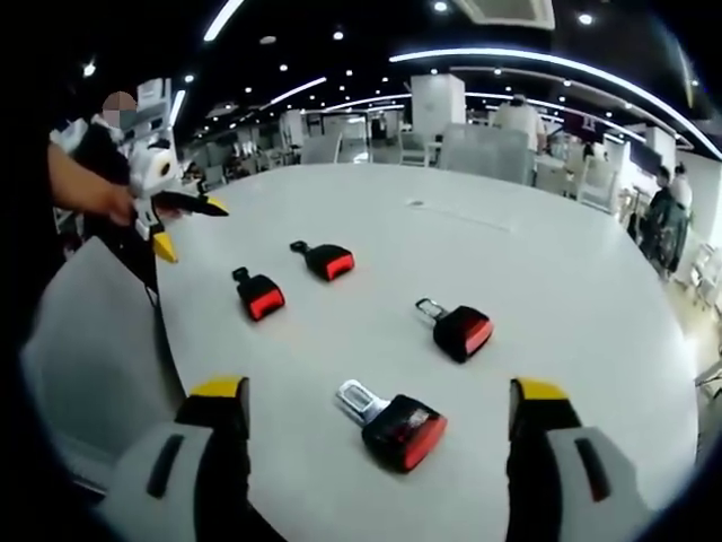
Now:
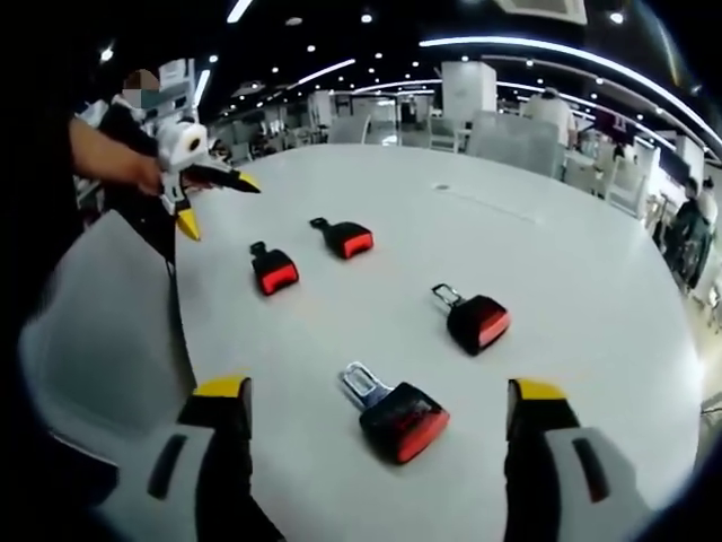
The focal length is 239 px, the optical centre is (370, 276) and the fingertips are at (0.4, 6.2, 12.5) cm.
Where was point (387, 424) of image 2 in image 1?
[388, 435]
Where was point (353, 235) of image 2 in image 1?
[335, 257]
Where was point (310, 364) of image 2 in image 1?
[306, 385]
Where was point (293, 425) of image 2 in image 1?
[296, 445]
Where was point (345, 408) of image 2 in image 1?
[345, 424]
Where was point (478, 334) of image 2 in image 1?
[464, 343]
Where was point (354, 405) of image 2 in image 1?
[354, 421]
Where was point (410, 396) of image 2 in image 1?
[407, 407]
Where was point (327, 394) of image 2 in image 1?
[325, 413]
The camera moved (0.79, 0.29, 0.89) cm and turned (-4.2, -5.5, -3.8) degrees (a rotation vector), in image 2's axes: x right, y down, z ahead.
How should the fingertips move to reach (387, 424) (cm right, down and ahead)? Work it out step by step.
In image 1: (388, 435)
Lens distortion: too large to triangulate
Estimated depth ≈ 12.8 cm
Right of the camera ≈ 1.1 cm
Down from the camera ≈ 9.2 cm
Offset = (right, down, depth) − fingertips = (1.1, 9.2, 12.8) − (0.4, 6.2, 12.5) = (0.7, 3.0, 0.3) cm
Would closing now pinch that exact spot? no
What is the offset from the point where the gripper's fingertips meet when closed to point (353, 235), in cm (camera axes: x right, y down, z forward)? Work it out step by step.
In image 1: (335, 257)
Lens distortion: small
Without the rotation = (335, 257) rotated by (4.2, 5.5, 3.8) degrees = (360, 238)
Parallax in x = 360 − 353 = 7 px, too small to triangulate
Estimated depth ≈ 32.0 cm
Right of the camera = (x − centre x) × depth / focal length = (353 − 370) × 32.0 / 239 = -2.3 cm
Down from the camera = (y − centre y) × depth / focal length = (235 − 276) × 32.0 / 239 = -5.5 cm
Offset = (right, down, depth) − fingertips = (-2.3, -5.5, 32.0) − (0.4, 6.2, 12.5) = (-2.7, -11.7, 19.5) cm
Would closing now pinch that exact spot? no
